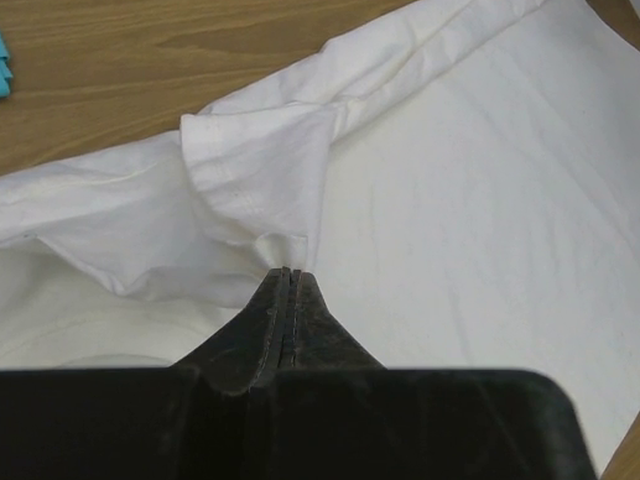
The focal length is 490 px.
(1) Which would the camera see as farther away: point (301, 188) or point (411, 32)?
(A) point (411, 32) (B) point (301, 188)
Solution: (A) point (411, 32)
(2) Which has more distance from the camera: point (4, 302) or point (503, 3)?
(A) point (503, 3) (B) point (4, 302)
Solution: (A) point (503, 3)
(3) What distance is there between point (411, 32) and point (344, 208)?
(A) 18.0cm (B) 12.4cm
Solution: (A) 18.0cm
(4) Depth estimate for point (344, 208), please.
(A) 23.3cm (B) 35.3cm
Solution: (B) 35.3cm
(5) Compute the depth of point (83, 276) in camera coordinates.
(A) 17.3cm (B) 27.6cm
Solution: (B) 27.6cm
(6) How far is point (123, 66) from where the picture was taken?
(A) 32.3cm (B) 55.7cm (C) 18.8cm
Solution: (A) 32.3cm
